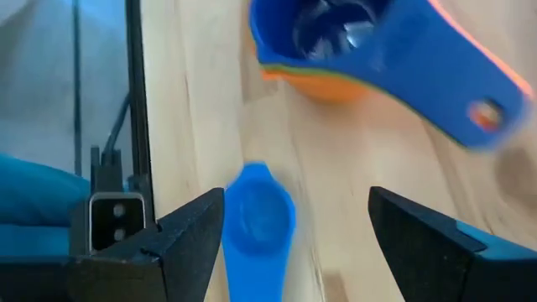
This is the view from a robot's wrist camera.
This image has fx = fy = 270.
For pointing at the small blue measuring cup at 255,216, the required shift in the wrist image is down.
For alignment with the small blue measuring cup at 255,216, the direction of travel is left.
